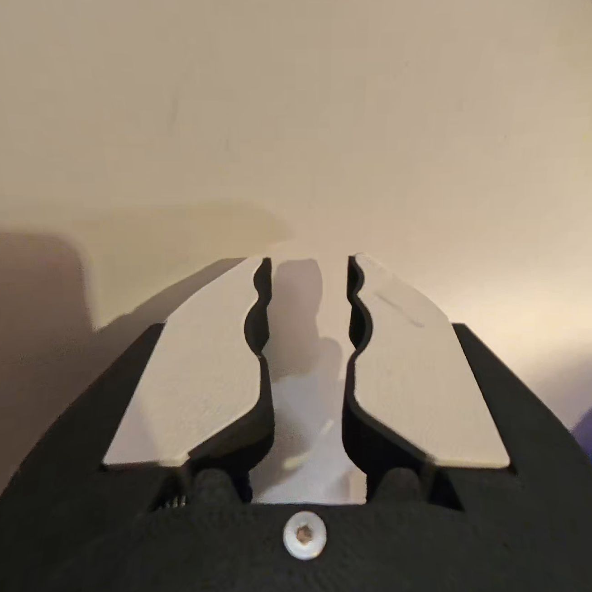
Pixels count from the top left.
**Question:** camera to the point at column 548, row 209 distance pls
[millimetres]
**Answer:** 240 millimetres.

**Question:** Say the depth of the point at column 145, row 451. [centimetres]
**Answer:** 6.7 centimetres.

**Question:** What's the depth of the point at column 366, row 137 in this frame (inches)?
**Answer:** 7.4 inches.

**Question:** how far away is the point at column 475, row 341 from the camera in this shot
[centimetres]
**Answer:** 8.7 centimetres.

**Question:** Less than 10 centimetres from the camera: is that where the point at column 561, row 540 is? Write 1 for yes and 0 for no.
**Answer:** 1

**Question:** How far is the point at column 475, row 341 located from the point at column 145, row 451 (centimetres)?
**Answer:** 7.5 centimetres.

